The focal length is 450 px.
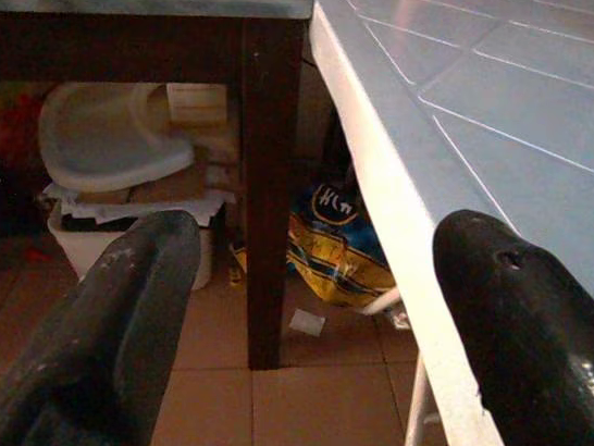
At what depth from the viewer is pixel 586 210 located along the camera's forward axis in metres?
0.199

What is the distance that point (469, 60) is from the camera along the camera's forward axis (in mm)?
316

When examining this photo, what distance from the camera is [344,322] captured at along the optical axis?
98.2cm

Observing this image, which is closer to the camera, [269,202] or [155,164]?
[269,202]

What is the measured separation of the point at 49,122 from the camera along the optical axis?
3.007 ft

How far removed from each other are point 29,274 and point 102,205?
0.315 metres

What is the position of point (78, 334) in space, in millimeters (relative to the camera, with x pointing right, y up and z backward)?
(-30, -15, -60)

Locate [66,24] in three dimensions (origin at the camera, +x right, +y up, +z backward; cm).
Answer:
(-21.8, 18.8, -40.8)

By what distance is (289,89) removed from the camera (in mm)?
484

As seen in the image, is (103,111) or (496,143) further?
(103,111)

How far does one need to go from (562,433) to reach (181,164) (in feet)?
3.005

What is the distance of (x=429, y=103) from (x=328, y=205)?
2.289 feet

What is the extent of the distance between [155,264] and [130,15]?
1.347ft

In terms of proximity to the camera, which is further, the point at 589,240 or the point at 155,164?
the point at 155,164

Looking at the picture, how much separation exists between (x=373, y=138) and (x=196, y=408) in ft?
2.432

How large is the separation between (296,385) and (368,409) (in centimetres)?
14.3

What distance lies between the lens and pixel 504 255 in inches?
3.14

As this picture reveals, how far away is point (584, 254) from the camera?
178mm

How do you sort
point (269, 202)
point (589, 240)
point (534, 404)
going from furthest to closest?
point (269, 202) > point (589, 240) > point (534, 404)

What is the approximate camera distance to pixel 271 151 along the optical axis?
54.3cm

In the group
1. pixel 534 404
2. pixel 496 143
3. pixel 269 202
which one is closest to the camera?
pixel 534 404

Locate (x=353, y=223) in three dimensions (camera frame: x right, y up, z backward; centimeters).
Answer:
(11.8, -0.1, -93.5)

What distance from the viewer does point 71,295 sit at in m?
0.069
